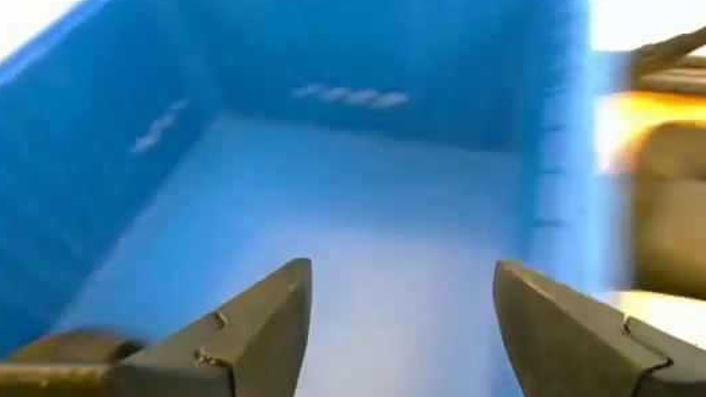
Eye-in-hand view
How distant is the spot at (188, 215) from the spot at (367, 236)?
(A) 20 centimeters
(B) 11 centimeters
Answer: A
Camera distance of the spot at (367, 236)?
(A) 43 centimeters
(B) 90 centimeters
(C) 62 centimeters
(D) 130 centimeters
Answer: A
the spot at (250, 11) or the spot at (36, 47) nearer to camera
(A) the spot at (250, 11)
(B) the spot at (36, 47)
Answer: B
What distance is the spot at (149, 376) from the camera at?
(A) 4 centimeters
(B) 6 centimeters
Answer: A
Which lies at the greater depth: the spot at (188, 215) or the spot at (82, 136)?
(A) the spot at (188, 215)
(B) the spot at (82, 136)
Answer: A
